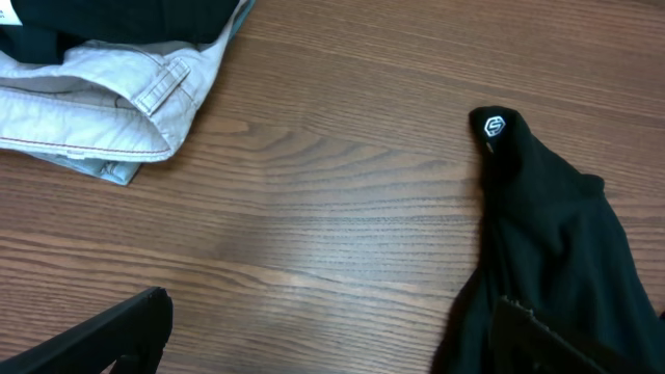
left or right for the black garment at (557, 265)
Right, I think.

Tool tip moves 5.5cm along its heading. Still short of the black garment at (557, 265) afterwards?
yes

Looking through the wrist camera, do I go up or down to face the black cloth at (63, 22) head-on?
Head up to aim at the black cloth at (63, 22).

Give the horizontal offset in the image from the fingertips to the black cloth at (63, 22). Report lengths in cm.
About 15.5cm left, I think.

